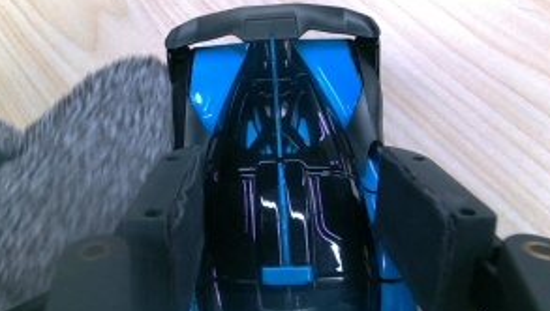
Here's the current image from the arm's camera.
Ranking the surface at (380, 178) and the surface at (203, 19) by depth, the farther comes out as the surface at (203, 19).
Depth comparison of the surface at (522, 10) and the surface at (216, 34): the farther is the surface at (522, 10).
The estimated depth of the surface at (186, 214) from the camera is 7 centimeters.
The straight-line distance between the surface at (522, 10) and the surface at (216, 34) is 14 centimeters.
